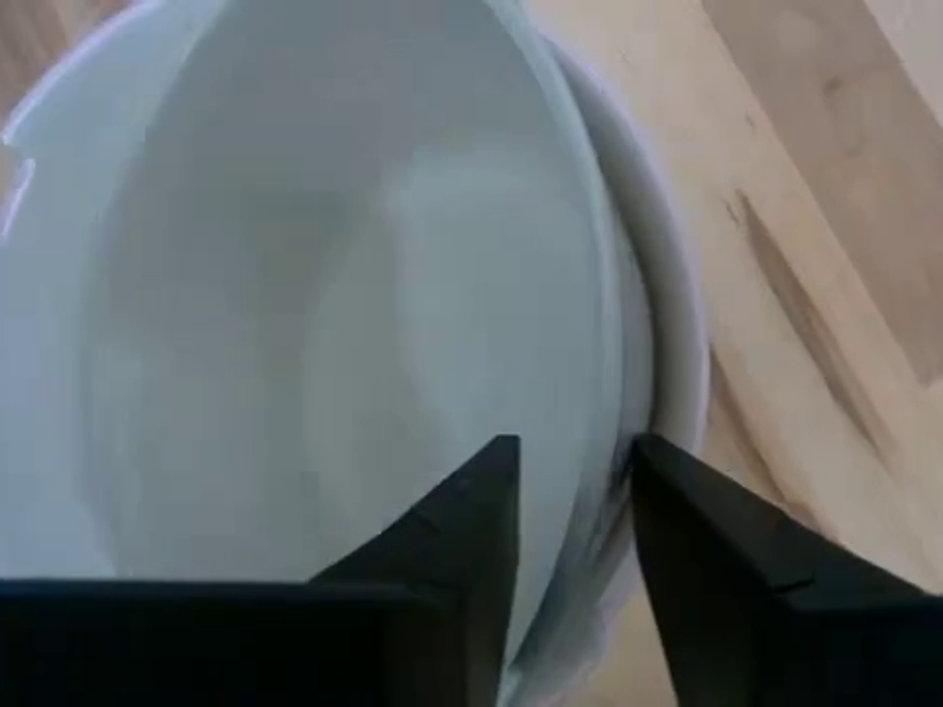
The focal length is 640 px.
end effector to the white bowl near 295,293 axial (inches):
3.7
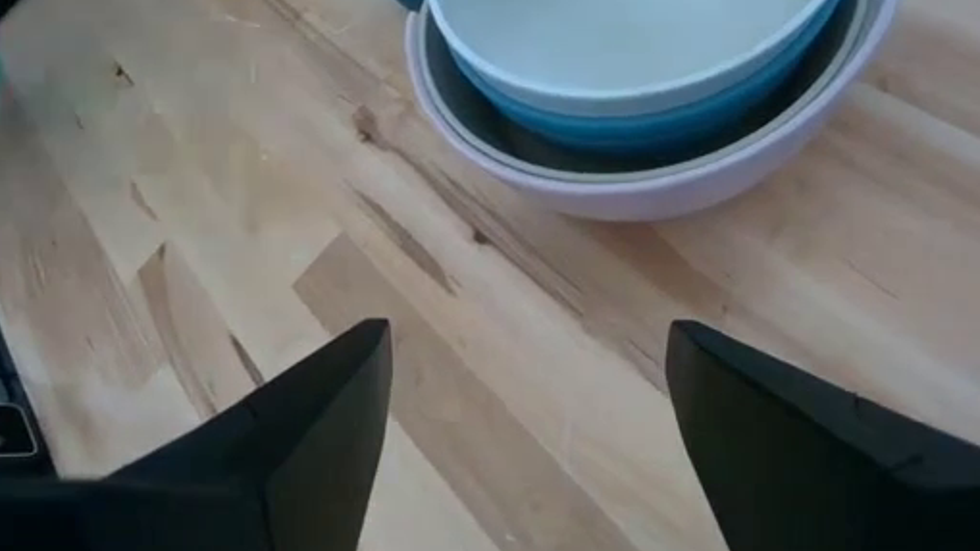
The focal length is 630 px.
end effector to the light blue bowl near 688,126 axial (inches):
4.2
